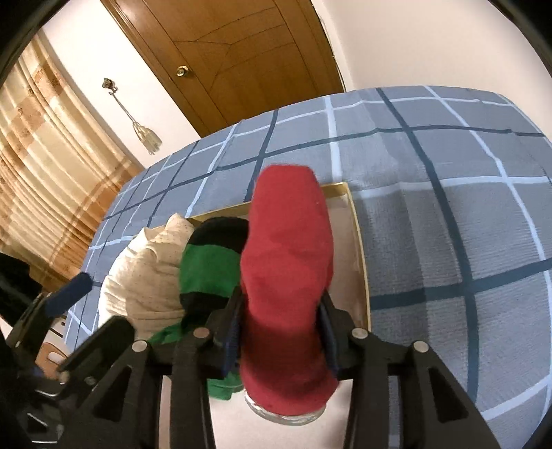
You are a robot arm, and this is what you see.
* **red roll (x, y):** <286, 261>
